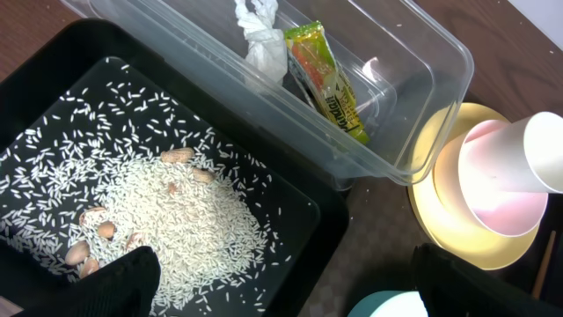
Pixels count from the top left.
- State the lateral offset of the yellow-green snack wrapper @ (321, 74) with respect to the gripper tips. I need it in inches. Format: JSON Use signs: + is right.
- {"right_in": 1.5}
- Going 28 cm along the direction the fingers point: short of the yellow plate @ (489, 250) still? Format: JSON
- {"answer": false}
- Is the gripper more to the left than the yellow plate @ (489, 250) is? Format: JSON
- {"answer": true}
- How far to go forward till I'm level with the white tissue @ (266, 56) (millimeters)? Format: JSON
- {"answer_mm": 198}
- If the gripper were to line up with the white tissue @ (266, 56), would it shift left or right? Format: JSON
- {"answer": "left"}
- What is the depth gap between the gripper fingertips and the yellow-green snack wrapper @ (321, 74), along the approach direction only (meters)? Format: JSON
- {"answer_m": 0.216}
